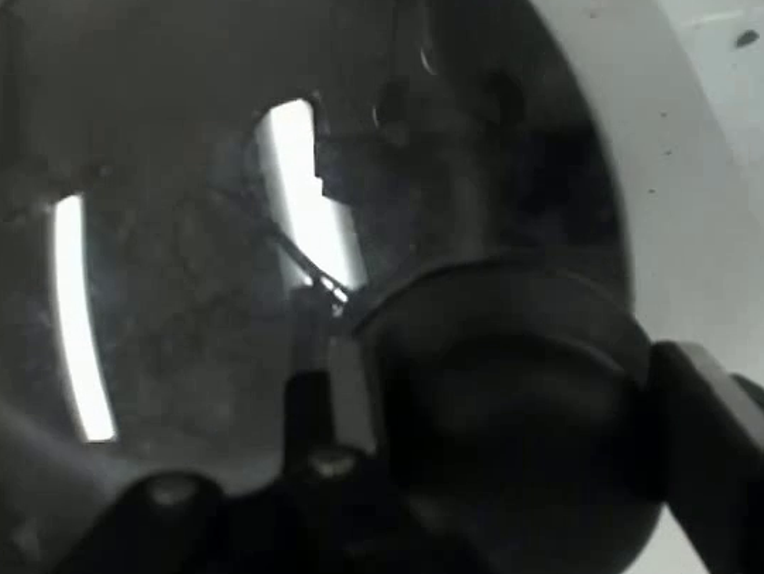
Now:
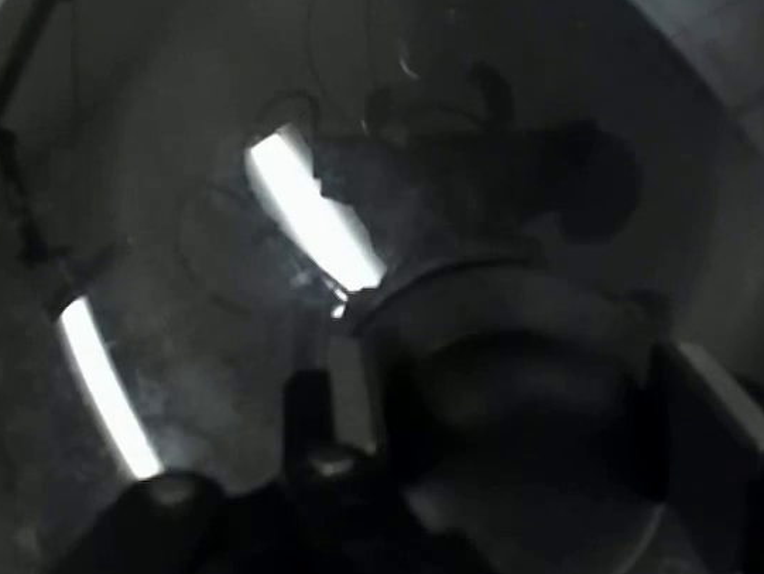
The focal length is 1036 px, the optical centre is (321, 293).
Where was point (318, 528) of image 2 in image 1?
on the gripper
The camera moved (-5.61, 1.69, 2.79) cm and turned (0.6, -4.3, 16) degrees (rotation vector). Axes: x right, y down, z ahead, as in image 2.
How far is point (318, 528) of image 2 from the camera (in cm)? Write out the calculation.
Same point in image 1: it moves with the camera, so can't triangulate
Depth by eye ≈ 11.3 cm
